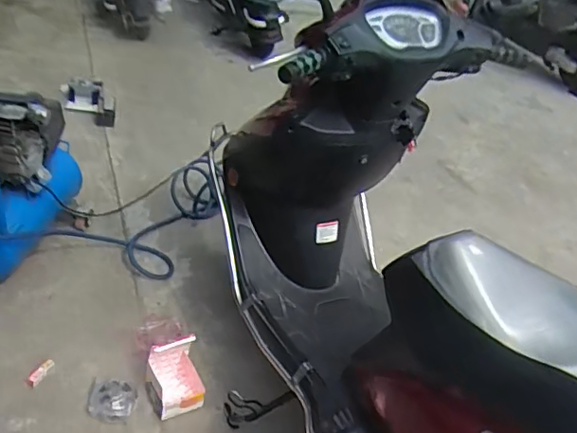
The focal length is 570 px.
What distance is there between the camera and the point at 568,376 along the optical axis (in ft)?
2.601

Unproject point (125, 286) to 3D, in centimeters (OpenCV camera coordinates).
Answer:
(-48.7, 21.0, 168.9)

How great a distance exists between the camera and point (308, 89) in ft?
3.725

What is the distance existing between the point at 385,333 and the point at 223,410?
52.0cm

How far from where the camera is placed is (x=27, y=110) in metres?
1.459

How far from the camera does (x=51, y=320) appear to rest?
1574 millimetres

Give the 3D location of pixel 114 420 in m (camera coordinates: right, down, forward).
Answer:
(-0.418, 0.489, 1.354)

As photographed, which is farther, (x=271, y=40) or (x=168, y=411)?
(x=271, y=40)

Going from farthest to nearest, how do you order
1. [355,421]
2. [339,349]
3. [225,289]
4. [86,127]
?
[86,127] → [225,289] → [339,349] → [355,421]

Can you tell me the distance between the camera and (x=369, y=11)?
3.517 feet

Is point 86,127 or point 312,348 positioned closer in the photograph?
point 312,348

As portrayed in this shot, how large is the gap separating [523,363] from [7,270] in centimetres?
135.3

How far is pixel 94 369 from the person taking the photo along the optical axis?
147.0 cm

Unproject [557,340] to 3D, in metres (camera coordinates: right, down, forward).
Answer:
(0.377, 0.174, 0.834)

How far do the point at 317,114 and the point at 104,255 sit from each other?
888 millimetres

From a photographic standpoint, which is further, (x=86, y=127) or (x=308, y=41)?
(x=86, y=127)

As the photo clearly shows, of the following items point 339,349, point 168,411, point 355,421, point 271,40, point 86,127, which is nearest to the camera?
point 355,421

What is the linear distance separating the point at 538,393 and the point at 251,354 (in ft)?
3.033

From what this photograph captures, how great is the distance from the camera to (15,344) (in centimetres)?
148.6

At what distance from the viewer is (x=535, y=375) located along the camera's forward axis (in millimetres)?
833

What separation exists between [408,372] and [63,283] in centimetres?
110.8

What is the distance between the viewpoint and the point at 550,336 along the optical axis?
0.843 metres

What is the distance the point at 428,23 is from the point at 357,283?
65.5 cm
